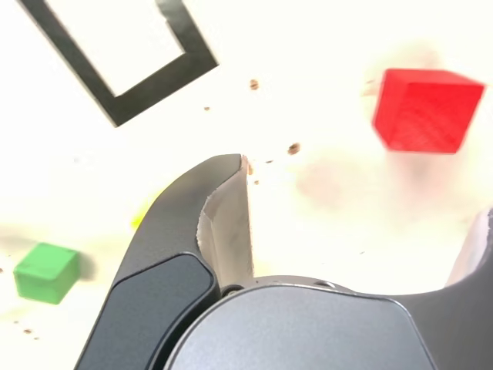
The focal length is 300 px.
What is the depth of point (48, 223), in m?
0.296
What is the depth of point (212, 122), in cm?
22.4
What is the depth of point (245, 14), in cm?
18.5
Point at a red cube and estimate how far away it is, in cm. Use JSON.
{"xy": [427, 107], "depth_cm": 16.1}
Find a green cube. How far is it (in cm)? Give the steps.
Pixel: (48, 271)
Opposite edges: (40, 301), (52, 245)
Apparent size = √((52 − 40)² + (301 − 245)²) = 57 px
True size ≈ 5.4 cm
Depth = focal length × true size ÷ apparent size = 300 × 5.4 ÷ 57 = 28.4 cm
